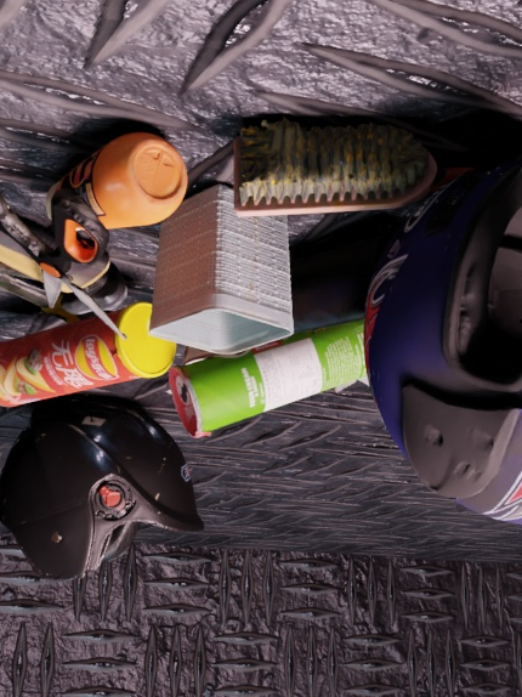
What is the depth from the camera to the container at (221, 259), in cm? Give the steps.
Edge pixels: (222, 184), (222, 355)
Actual size parallel to the image plane ≈ 13.9 cm
Size in pixels = 355 - 184 = 171 px
Focal length ≈ 1110 px
Distance = focal length * actual size / size in pixels = 1110 * 13.9 / 171 = 90.2 cm
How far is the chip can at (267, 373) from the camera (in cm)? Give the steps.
Edge pixels: (176, 405), (365, 350)
Actual size parallel to the image plane ≈ 19.4 cm
Size in pixels = sqrt((365 - 176)^2 + (405 - 350)^2) = 197 px
Distance = focal length * actual size / size in pixels = 1110 * 19.4 / 197 = 109.3 cm
